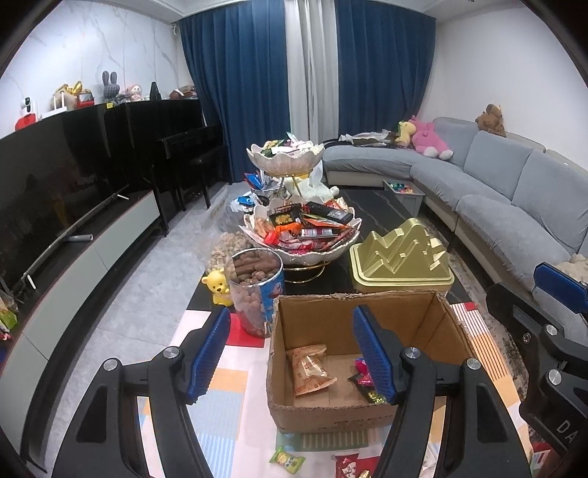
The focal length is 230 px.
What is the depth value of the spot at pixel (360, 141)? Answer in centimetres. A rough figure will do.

180 centimetres

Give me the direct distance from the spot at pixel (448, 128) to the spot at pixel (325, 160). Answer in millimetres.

1498 millimetres

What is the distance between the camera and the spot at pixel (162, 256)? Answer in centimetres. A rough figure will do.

135 centimetres

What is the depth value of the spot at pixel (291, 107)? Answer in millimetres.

2098 millimetres

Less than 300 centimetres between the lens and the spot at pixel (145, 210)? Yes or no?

yes

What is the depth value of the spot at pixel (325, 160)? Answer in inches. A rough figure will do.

69 inches

